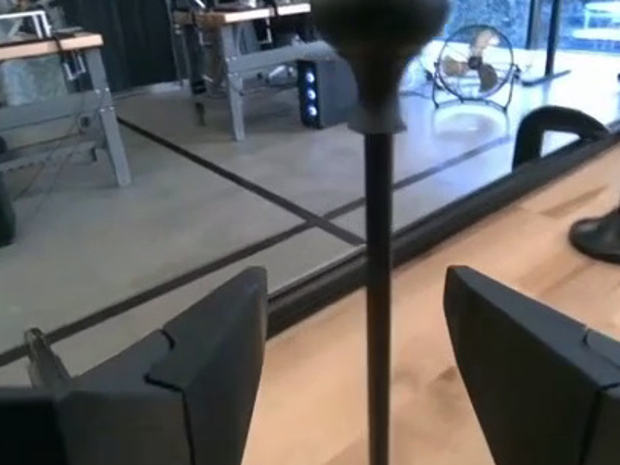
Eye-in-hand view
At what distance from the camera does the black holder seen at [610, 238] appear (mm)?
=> ~404 millimeters
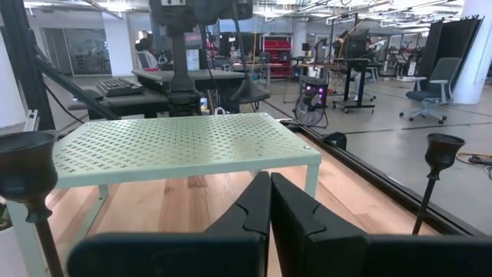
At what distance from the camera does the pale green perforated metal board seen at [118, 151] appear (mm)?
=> ~291 millimeters
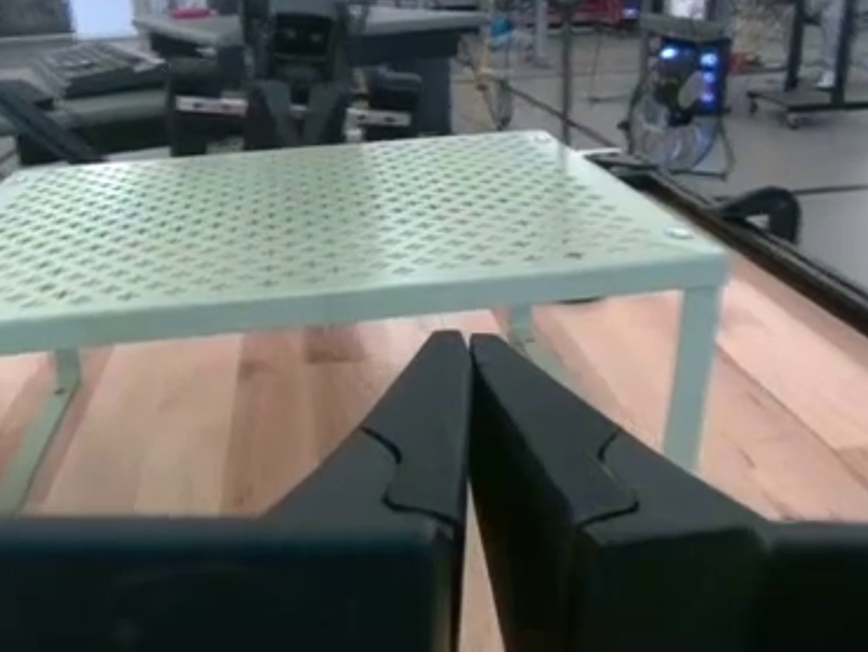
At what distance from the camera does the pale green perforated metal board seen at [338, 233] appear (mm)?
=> ~313 millimeters
